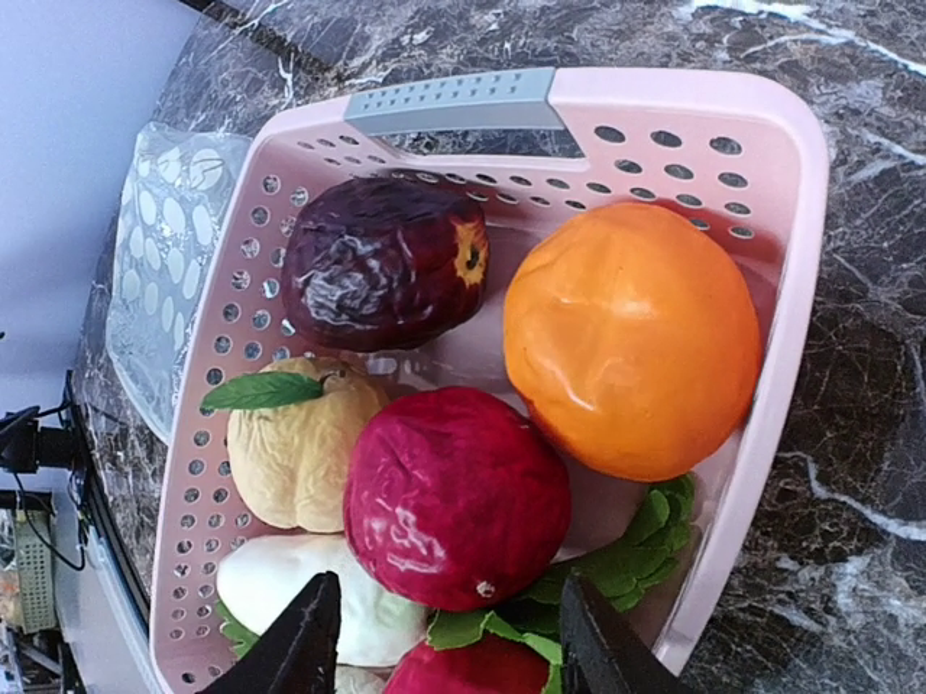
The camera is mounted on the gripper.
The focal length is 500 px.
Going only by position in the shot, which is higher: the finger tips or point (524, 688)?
the finger tips
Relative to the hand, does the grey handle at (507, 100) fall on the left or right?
right
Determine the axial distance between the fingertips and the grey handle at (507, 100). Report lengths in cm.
6.9 centimeters
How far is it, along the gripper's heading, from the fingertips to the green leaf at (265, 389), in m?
0.091 meters
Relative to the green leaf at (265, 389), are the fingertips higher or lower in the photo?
lower
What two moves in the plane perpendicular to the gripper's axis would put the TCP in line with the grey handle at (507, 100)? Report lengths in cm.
1.4 centimeters right, then 9.4 centimeters up
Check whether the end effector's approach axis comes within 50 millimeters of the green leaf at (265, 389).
no
